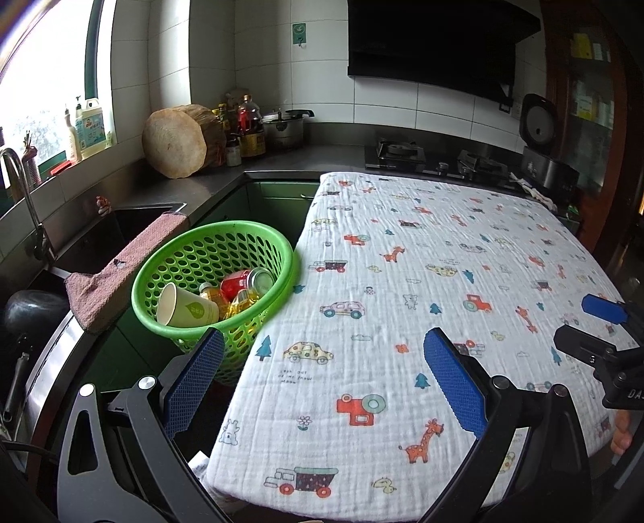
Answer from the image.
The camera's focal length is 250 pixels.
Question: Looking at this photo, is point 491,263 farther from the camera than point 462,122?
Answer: No

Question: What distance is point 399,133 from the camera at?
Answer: Close to 113.4 centimeters.

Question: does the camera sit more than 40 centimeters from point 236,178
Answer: Yes

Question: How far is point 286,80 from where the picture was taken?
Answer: Close to 104.3 centimeters.

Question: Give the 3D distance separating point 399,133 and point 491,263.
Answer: It's about 102.2 centimeters.

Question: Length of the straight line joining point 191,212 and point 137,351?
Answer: It's about 36.8 centimeters.

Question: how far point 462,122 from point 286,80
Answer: I'd say 96.3 centimeters.

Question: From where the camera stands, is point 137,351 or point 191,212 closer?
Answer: The nearer one is point 137,351.

